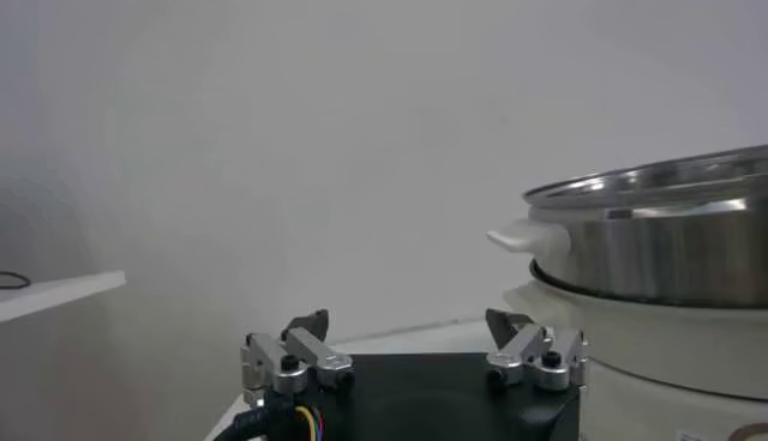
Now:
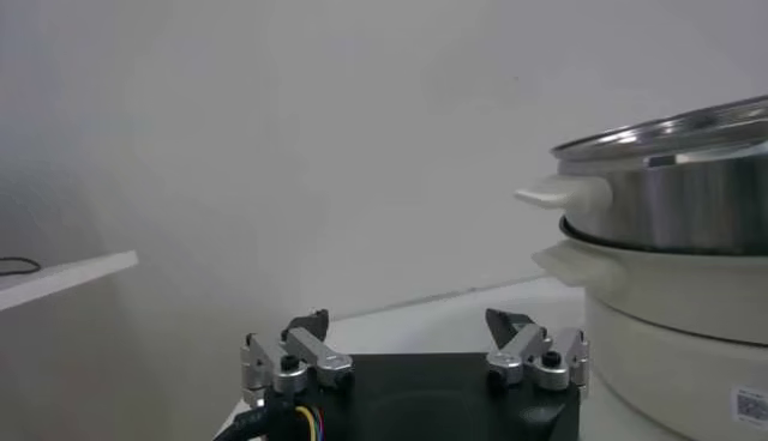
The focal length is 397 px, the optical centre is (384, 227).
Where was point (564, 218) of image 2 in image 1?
[534, 261]
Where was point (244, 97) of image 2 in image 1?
[242, 125]
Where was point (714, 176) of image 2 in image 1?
[666, 232]
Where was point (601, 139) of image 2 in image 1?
[577, 183]
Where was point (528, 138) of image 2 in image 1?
[514, 175]
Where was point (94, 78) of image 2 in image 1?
[99, 100]
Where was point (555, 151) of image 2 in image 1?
[526, 196]
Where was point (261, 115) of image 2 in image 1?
[257, 142]
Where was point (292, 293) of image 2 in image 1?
[278, 316]
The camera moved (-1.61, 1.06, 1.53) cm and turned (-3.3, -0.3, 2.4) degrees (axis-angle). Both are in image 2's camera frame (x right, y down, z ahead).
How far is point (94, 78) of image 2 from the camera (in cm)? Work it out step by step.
Match in image 1: (99, 100)
Lens distortion: small
Without the rotation = (99, 100) rotated by (3.3, 0.3, -2.4) degrees = (91, 87)
Disparity in y = 87 - 78 = 9 px, too small to triangulate
Depth by eye ≈ 64.7 cm
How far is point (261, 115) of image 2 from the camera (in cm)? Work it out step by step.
Match in image 1: (257, 142)
Lens distortion: small
Without the rotation = (257, 142) rotated by (3.3, 0.3, -2.4) degrees = (254, 123)
Disparity in y = 123 - 115 = 8 px, too small to triangulate
Depth by eye ≈ 64.5 cm
